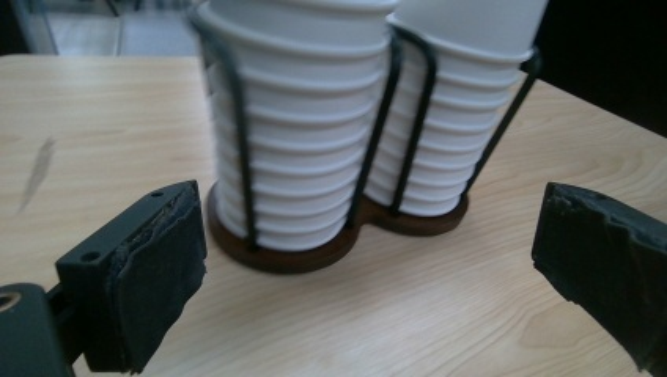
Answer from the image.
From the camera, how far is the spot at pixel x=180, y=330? 170 mm
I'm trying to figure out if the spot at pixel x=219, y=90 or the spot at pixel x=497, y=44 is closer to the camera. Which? The spot at pixel x=219, y=90
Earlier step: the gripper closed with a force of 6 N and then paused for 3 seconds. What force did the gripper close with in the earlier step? 6 N
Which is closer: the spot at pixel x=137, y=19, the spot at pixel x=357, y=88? The spot at pixel x=357, y=88
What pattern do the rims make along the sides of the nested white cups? Evenly spaced horizontal ridges
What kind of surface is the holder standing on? It is standing on a light wood-grain tabletop.
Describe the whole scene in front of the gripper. Two stacks of white cups sit side by side in a holder with a dark brown base and thin black uprights. The holder is on a pale wooden table, and the dark gripper fingers show at the left and right edges. The view is slightly blurry, with a dark area at the upper right.
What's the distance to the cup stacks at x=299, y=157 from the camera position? 166 mm
